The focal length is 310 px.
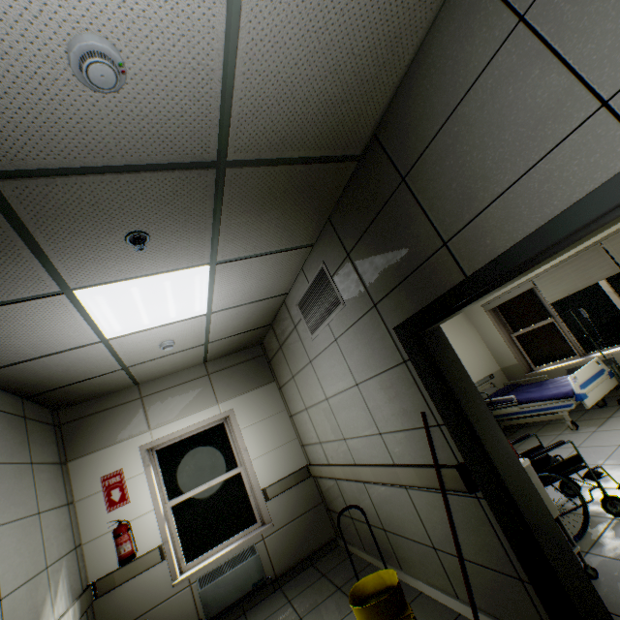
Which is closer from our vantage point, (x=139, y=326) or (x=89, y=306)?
(x=89, y=306)

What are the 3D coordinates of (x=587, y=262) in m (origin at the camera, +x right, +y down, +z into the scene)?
(4.65, -0.80, 5.20)

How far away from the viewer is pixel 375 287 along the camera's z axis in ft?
7.89

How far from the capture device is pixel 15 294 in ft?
6.41

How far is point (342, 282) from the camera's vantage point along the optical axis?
2.79 metres

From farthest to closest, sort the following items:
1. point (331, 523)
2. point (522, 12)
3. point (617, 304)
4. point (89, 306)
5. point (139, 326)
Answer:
point (617, 304) → point (331, 523) → point (139, 326) → point (89, 306) → point (522, 12)

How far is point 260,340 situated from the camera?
207 inches

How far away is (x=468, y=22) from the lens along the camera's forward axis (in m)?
1.38

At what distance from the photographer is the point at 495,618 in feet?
7.19

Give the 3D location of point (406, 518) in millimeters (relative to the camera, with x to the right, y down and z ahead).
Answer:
(893, 1935, 2873)

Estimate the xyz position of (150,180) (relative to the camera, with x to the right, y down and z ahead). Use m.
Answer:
(-0.83, -0.68, 1.62)

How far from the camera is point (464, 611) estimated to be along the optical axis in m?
2.45

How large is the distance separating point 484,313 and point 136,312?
7.04 meters

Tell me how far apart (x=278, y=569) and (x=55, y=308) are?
4347 mm

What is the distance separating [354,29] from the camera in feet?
4.49

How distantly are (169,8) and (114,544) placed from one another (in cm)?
523

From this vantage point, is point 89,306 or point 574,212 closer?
point 574,212

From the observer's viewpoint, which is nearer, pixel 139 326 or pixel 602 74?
pixel 602 74

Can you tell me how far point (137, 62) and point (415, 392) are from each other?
240 cm

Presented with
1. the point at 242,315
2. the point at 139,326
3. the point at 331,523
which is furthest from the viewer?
the point at 331,523

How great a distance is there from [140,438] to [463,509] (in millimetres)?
4161

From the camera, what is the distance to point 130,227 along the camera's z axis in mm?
1850

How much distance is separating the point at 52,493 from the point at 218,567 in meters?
2.21
